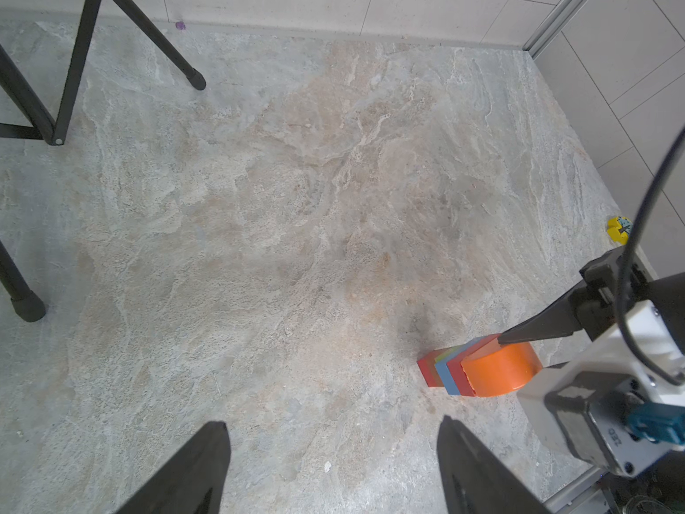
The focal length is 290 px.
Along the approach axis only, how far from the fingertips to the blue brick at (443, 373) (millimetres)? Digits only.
165

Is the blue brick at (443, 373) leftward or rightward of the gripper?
right

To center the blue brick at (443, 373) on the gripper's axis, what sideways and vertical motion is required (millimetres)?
113 right, 149 down

